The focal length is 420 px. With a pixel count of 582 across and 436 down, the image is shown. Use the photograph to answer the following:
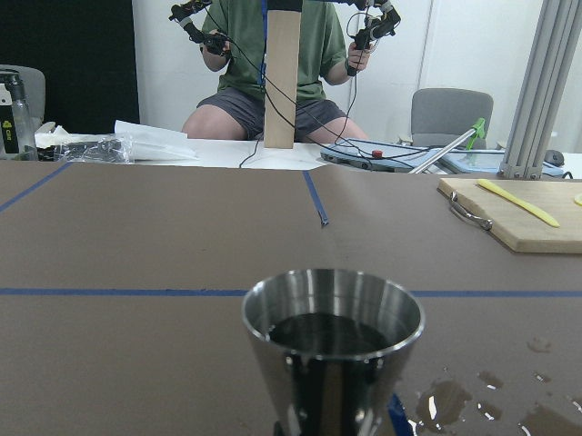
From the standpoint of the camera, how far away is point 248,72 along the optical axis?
5.159 feet

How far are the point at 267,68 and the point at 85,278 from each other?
1002 mm

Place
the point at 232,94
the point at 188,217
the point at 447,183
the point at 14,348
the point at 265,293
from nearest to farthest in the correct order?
1. the point at 265,293
2. the point at 14,348
3. the point at 188,217
4. the point at 447,183
5. the point at 232,94

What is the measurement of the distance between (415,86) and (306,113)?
129.9 centimetres

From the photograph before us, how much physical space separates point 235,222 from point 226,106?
3.546 ft

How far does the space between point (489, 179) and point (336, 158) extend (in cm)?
52.0

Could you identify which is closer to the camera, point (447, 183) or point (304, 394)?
point (304, 394)

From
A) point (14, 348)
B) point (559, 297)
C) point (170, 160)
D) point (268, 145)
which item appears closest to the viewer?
point (14, 348)

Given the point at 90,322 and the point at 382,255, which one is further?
the point at 382,255

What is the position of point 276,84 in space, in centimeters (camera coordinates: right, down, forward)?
(-4.3, -40.9, 126.6)

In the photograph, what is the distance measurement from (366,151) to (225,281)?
3.012 feet

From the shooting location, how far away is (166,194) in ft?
1.983

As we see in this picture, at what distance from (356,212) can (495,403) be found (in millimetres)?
334

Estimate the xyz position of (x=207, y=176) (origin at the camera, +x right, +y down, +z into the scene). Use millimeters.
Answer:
(-136, -71, 690)

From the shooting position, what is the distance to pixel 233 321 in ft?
1.130

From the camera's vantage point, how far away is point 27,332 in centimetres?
31.7

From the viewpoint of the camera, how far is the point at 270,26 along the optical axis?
1209 millimetres

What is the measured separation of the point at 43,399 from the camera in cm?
26.2

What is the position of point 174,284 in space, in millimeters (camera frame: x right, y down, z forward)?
(-108, 59, 390)

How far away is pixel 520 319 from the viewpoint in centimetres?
36.7

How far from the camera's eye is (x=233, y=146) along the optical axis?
1.319 metres

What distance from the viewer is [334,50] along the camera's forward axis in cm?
167.6
